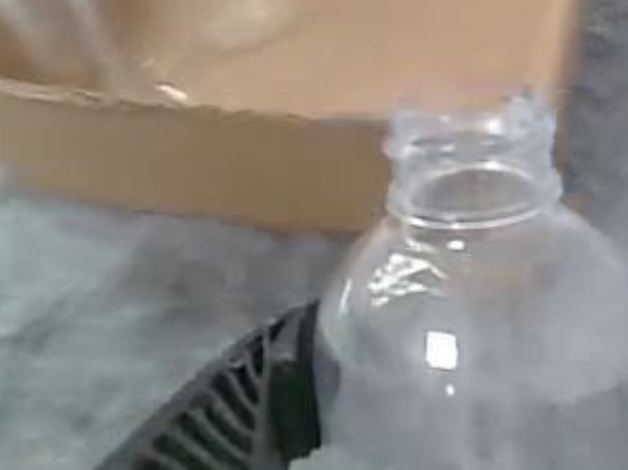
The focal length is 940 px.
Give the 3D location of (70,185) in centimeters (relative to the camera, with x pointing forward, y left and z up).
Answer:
(30.9, 7.4, 1.6)

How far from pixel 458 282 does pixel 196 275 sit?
0.594 ft

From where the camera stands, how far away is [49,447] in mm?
270

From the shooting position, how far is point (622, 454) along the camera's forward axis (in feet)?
0.398

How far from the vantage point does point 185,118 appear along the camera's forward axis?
0.263 m

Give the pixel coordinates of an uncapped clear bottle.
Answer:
(467,284)

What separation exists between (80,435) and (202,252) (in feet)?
0.198

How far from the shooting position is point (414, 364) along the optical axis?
0.119 metres

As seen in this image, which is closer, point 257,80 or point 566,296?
point 566,296

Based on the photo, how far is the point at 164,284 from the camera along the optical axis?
0.293 meters

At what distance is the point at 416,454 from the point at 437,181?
0.116ft

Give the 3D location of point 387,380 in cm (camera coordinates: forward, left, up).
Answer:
(12.1, -0.9, -1.8)

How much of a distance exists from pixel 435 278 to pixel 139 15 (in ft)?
0.915

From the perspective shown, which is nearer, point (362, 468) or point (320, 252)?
point (362, 468)

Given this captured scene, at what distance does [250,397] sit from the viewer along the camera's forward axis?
0.120m

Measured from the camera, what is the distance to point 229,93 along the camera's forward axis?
354 millimetres

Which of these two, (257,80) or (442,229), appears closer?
(442,229)

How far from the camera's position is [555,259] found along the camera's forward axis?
0.389ft
